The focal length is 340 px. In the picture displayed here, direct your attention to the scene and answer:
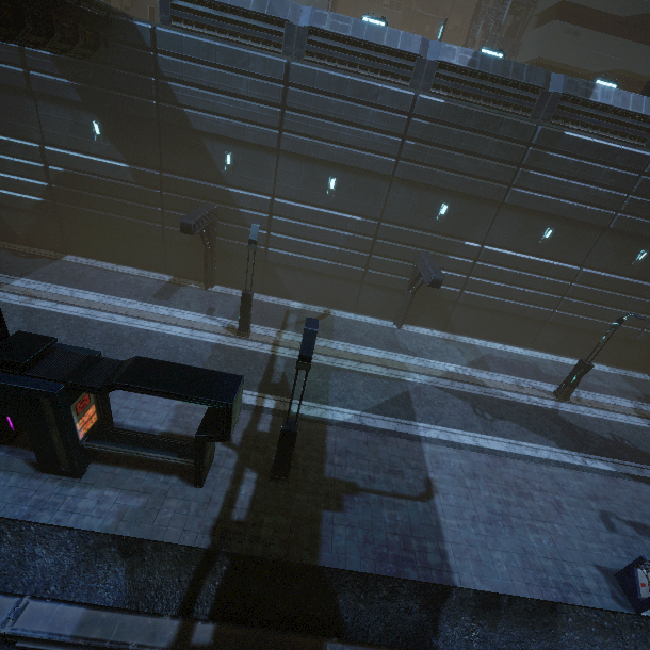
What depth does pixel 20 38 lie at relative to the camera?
38.5 ft

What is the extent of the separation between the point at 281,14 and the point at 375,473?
19483mm

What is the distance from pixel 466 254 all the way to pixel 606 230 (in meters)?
7.49

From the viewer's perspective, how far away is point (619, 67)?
2383 cm

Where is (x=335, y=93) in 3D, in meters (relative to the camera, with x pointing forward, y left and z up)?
(15.89, -0.48, 10.73)

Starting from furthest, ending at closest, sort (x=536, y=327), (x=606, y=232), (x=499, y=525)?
(x=536, y=327), (x=606, y=232), (x=499, y=525)

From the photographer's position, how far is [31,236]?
20513 mm

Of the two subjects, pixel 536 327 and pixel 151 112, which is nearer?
pixel 151 112

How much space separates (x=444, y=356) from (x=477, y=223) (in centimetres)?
763

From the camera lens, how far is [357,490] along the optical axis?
11.4m

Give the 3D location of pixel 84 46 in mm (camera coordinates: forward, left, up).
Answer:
(14445, 10036, 11636)

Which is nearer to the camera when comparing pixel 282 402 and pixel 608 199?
pixel 282 402

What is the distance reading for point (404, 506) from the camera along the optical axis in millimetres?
11235

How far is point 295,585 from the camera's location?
9231 mm

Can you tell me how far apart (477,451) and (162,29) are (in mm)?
22611

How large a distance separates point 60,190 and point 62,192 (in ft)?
0.44

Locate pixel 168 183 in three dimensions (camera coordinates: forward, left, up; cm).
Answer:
(1834, 832, 752)

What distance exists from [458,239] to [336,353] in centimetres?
956

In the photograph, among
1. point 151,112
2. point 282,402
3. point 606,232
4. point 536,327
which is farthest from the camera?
point 536,327

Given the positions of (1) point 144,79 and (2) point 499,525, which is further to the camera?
(1) point 144,79

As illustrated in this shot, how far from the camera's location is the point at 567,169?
17.0 meters

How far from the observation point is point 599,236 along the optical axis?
18821 mm

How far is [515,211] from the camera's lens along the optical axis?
18.3 m
